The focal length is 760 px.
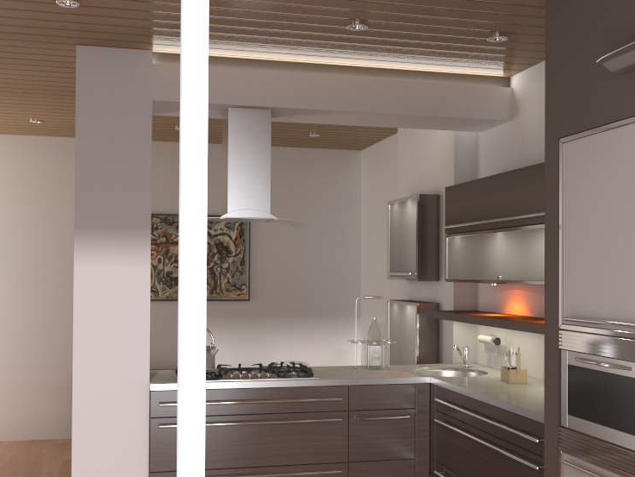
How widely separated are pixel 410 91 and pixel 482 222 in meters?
0.89

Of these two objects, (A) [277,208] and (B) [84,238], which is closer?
(B) [84,238]

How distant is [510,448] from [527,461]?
7.7 inches

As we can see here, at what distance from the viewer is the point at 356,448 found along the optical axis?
14.0 feet

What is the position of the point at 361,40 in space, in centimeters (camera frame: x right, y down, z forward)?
(23, -102, 398)

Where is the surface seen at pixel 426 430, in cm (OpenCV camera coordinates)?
(63, 111, 439)

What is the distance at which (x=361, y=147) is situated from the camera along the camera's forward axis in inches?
291

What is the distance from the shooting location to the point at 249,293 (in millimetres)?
7179

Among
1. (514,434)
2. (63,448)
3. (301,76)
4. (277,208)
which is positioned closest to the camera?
(514,434)

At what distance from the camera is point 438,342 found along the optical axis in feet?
17.4

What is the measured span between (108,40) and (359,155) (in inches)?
153

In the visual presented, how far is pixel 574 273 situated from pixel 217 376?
2060 mm

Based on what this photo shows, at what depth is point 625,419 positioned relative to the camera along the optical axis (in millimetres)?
2674

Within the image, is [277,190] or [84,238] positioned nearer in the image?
[84,238]

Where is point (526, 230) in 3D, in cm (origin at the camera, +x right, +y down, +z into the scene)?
(106, -4, 391)

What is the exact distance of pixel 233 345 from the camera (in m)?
7.14

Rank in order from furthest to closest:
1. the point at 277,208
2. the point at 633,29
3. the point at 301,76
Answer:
the point at 277,208 > the point at 301,76 > the point at 633,29

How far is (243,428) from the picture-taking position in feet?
13.5

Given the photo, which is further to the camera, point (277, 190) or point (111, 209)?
point (277, 190)

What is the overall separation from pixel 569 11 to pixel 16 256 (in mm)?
5246

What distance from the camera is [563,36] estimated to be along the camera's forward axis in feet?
10.2

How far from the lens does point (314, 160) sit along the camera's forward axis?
742 cm

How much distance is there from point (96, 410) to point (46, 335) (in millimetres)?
2985
